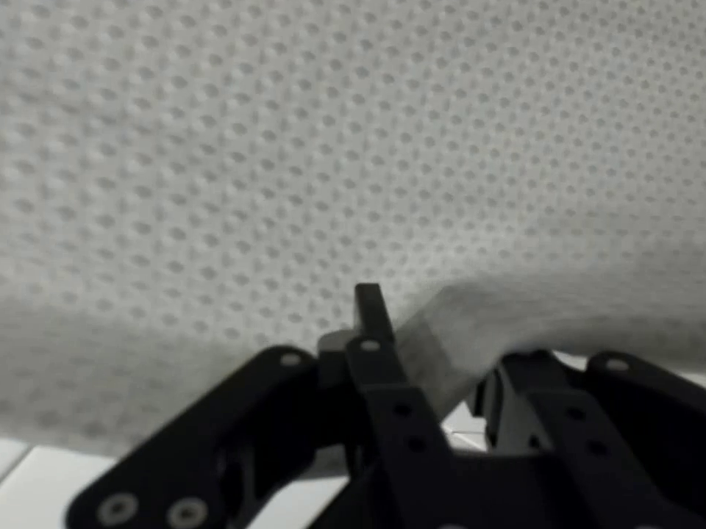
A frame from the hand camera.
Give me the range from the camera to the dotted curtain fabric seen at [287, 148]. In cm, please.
It's 20.5 cm away.
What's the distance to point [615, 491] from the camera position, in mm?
Its depth is about 78 mm.
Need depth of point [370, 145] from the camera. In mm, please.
217 mm, roughly.
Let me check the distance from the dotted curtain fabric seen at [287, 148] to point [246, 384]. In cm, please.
11.9 cm or so.
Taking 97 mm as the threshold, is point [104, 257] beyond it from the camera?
yes
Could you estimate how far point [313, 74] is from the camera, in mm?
I'd say 206 mm.
